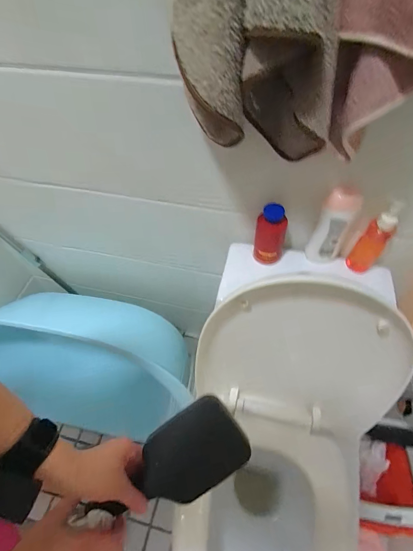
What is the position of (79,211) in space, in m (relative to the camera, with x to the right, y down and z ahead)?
(-0.328, -0.164, 0.750)

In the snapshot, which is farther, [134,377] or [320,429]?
[134,377]

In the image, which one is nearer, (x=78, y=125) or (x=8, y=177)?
(x=78, y=125)

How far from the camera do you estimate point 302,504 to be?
2.427 feet

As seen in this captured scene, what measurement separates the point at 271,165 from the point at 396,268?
349mm

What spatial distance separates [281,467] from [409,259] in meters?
0.647

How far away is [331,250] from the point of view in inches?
22.42

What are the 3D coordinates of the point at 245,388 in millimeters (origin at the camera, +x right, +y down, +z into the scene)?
(89, 257, 666)

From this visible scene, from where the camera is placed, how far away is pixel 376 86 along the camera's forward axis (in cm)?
29.8

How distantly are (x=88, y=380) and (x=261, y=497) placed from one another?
0.655m

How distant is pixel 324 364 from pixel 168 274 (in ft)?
1.570

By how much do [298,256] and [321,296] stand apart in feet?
0.668

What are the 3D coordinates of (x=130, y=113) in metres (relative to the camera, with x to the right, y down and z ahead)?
(-0.129, -0.276, 0.495)

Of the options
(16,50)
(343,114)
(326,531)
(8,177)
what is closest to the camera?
(343,114)

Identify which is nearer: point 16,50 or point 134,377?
point 16,50

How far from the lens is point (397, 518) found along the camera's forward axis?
66.1cm

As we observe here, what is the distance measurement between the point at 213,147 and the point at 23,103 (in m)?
0.349

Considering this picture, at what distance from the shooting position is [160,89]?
43.9 centimetres

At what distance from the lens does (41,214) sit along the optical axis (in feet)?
2.646

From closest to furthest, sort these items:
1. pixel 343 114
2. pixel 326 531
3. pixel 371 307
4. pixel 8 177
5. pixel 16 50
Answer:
pixel 343 114 < pixel 371 307 < pixel 16 50 < pixel 326 531 < pixel 8 177

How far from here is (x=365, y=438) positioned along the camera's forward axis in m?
0.809

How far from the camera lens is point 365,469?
2.616 feet

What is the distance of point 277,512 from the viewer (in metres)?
0.739
